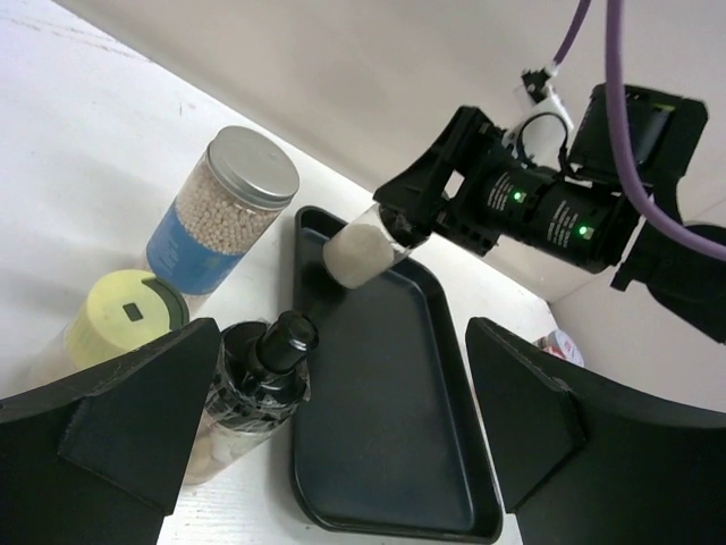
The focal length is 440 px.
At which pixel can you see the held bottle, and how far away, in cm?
[363,248], 45.0 cm

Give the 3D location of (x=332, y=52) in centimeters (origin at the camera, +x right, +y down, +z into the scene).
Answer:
(-2.7, -28.4, 55.2)

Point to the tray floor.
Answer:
(398, 432)

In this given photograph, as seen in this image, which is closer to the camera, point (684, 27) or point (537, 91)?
point (537, 91)

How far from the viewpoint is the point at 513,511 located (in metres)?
0.106

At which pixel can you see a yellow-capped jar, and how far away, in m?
[123,318], 0.200 m

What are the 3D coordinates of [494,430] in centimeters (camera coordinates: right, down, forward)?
(3.8, 4.1, 12.0)

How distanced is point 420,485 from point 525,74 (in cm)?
37.5

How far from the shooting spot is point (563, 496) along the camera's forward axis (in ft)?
0.260

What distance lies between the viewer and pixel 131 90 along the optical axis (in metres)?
0.465

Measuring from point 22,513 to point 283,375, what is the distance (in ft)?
0.525

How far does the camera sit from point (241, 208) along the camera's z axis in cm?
26.2

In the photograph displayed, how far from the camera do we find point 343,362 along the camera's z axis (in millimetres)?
435

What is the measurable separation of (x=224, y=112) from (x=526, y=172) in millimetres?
388

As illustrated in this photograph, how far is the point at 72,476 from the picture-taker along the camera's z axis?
0.075 meters

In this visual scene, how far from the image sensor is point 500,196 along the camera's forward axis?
0.343 meters

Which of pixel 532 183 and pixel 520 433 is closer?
pixel 520 433

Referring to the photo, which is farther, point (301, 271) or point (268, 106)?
point (268, 106)

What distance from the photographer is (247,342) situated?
227mm

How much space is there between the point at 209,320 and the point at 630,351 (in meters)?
0.915
